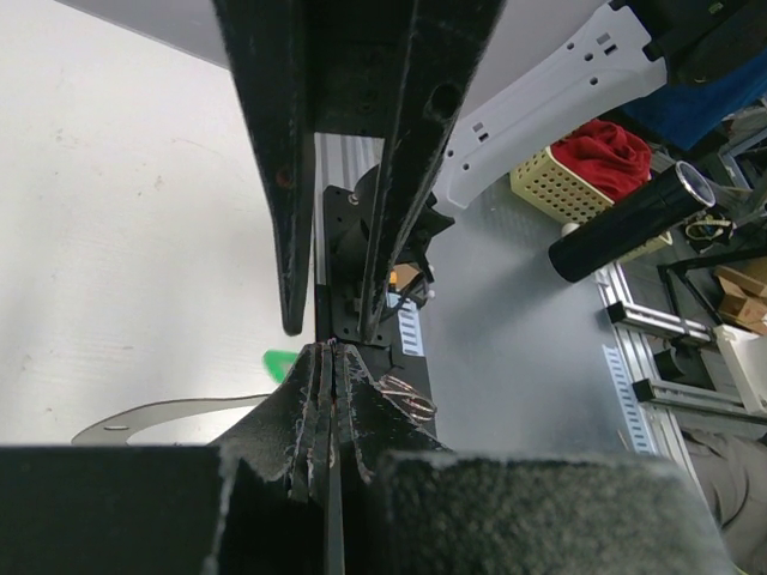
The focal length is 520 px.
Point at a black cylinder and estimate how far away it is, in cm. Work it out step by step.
Pixel: (677, 194)
Opposite edges: (618, 203), (642, 244)
Apparent size = sqrt((642 - 618)^2 + (244 - 203)^2) = 48 px
Physical size: about 6.5 cm
Depth = focal length * physical size / apparent size = 520 * 6.5 / 48 = 70.4 cm
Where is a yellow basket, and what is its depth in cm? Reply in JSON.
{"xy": [547, 185], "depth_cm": 80.1}
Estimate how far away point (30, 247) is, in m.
0.417
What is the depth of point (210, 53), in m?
0.628
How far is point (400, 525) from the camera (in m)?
0.032
